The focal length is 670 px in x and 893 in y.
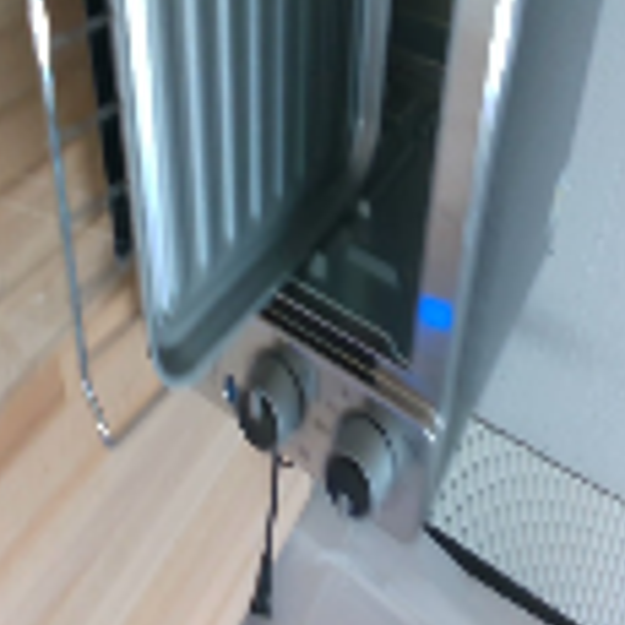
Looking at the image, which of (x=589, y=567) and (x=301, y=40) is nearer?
(x=301, y=40)

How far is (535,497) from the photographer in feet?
2.791

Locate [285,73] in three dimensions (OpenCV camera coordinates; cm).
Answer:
(-1.5, -9.7, 36.5)

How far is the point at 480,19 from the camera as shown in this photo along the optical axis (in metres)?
0.255

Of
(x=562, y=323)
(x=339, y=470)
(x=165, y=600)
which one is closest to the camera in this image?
(x=339, y=470)

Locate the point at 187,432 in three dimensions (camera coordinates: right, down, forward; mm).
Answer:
(-100, 72, 535)

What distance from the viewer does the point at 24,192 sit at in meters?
0.343

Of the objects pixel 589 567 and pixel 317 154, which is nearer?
pixel 317 154

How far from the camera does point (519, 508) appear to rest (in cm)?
86.5

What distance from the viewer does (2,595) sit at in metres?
0.398

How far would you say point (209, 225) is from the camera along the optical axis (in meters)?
0.337

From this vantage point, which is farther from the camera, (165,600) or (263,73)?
(165,600)

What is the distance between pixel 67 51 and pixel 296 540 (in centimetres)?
56.4

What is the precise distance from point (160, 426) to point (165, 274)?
202 millimetres

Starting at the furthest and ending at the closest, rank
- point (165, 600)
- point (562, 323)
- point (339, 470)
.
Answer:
1. point (562, 323)
2. point (165, 600)
3. point (339, 470)

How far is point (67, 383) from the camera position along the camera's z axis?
0.404 metres

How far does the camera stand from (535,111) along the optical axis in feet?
1.134

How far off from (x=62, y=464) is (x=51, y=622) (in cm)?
8.7

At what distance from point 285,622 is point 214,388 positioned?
16.38 inches

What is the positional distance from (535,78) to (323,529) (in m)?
0.577

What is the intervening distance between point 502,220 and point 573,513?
0.589 m

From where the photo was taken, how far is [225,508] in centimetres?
62.3

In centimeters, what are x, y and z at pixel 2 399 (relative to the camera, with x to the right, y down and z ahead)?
(-16.7, 3.5, 36.3)
